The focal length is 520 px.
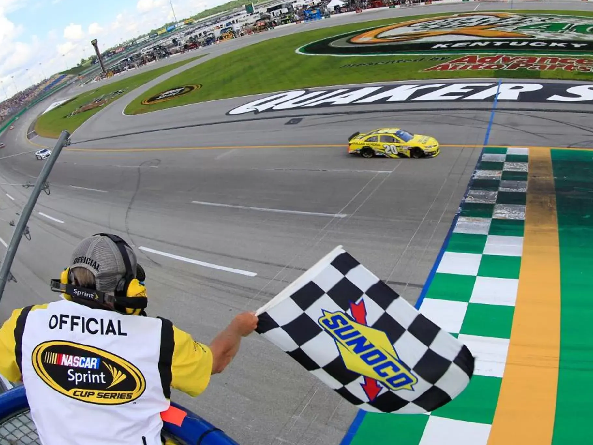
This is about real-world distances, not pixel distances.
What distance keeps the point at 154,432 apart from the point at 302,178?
1592 centimetres

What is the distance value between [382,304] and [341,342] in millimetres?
331

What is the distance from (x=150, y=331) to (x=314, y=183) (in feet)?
49.9

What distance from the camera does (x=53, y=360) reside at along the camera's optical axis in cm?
221

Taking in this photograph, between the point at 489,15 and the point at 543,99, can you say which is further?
the point at 489,15

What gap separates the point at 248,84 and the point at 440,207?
977 inches

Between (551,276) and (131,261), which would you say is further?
(551,276)

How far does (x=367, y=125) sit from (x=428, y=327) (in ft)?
65.2

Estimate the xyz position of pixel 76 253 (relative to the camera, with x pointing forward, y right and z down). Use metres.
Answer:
(2.26, -0.88, 0.12)

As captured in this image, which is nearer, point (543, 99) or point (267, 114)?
point (543, 99)

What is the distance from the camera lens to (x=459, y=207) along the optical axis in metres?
13.7

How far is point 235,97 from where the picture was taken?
33.4 metres

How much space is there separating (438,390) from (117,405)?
72.5 inches

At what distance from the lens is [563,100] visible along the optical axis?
21062 mm

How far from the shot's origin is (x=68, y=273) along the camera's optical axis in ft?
7.38

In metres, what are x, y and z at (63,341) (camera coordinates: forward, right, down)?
(2.19, -0.90, 0.46)

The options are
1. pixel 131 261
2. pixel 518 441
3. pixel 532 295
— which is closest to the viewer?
pixel 131 261

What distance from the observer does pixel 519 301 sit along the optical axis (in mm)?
9475

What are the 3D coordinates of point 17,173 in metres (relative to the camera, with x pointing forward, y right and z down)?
(31.38, -15.46, -2.79)

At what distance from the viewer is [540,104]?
20.9m

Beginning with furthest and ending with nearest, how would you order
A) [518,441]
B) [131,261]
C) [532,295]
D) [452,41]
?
[452,41] > [532,295] > [518,441] > [131,261]

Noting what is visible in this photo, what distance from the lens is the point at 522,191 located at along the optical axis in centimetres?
1406

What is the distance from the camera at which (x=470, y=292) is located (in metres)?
9.98
